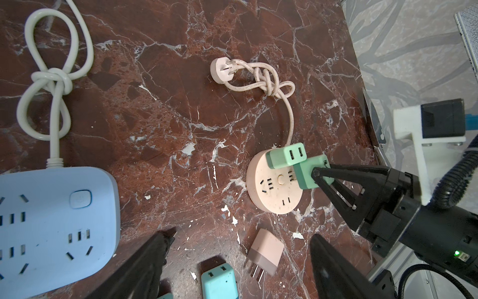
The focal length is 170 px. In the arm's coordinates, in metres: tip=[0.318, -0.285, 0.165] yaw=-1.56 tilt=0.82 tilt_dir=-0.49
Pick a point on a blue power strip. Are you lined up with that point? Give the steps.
Blue power strip: at (51, 220)
Going straight down, the gripper lands at: (184, 214)
Gap right in the picture ~ -0.121 m
Gap up in the picture ~ 0.006 m (as if seen from straight overhead; perspective puts the point's pixel below the landing spot)
Picture right, in the arm's axes = (cos(yaw), sin(yaw)) = (cos(-1.56), sin(-1.56)) = (0.011, -1.000)
Picture up, in the arm's axes = (-sin(yaw), cos(yaw)) = (1.000, 0.011)
Move = gap right * picture right + gap up * picture up = -0.121 * (0.011, -1.000) + 0.006 * (1.000, 0.011) = (0.005, 0.121) m
New position = tip + move = (0.318, -0.285) + (0.005, 0.121) = (0.323, -0.164) m
Length of the move = sqrt(0.005**2 + 0.121**2) = 0.121 m
Lined up (within 0.02 m)? 0.121 >= 0.02, so no
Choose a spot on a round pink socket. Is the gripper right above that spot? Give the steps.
Round pink socket: at (271, 191)
Going straight down, the gripper lands at: (184, 214)
Gap right in the picture ~ 0.125 m
Gap up in the picture ~ 0.028 m
Picture right, in the arm's axes = (cos(yaw), sin(yaw)) = (cos(-1.56), sin(-1.56)) = (0.011, -1.000)
Picture up, in the arm's axes = (-sin(yaw), cos(yaw)) = (1.000, 0.011)
Move = gap right * picture right + gap up * picture up = 0.125 * (0.011, -1.000) + 0.028 * (1.000, 0.011) = (0.029, -0.125) m
New position = tip + move = (0.318, -0.285) + (0.029, -0.125) = (0.347, -0.410) m
Length of the move = sqrt(0.029**2 + (-0.125)**2) = 0.128 m
Lined up (within 0.02 m)? 0.128 >= 0.02, so no
